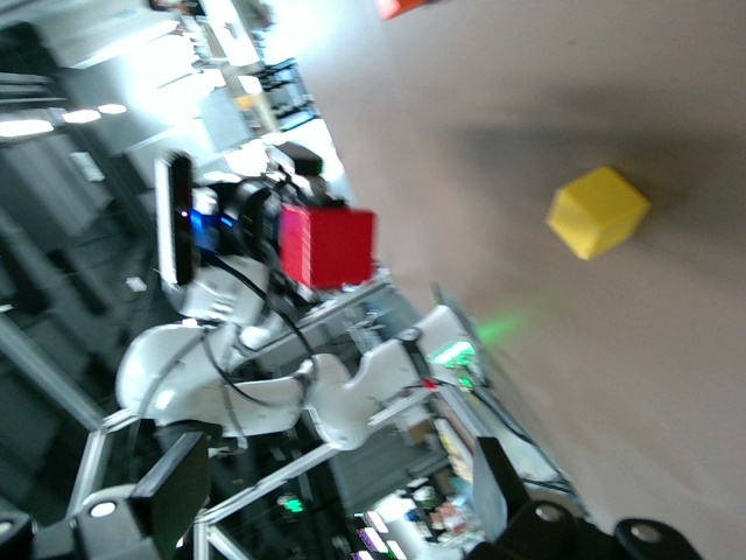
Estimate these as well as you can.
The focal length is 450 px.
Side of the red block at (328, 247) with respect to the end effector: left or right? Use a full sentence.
Aligning the TCP with the red block at (328, 247) requires a shift to the left.
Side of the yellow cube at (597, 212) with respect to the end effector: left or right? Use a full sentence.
Aligning the TCP with the yellow cube at (597, 212) requires a shift to the right.
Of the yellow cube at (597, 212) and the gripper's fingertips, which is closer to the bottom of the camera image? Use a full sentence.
The gripper's fingertips are closer to the bottom edge than the yellow cube at (597, 212).
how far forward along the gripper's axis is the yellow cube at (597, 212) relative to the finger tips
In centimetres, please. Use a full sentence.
Along where the gripper points, the separation between its tips and the yellow cube at (597, 212) is 20.2 cm.
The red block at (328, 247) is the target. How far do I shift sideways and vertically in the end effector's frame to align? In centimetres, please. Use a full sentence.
In the tool frame, pointing the fingers straight at the red block at (328, 247) calls for a shift of 2.3 cm to the left and 6.5 cm up.
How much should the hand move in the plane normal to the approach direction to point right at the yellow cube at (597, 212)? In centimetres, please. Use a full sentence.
The in-plane displacement from the gripper axis to the yellow cube at (597, 212) amounts to 18.8 cm to the right and 9.2 cm up.
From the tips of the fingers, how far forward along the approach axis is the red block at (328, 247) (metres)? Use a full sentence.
Along the tool axis, the red block at (328, 247) sits beyond the tool tip by 0.178 m.
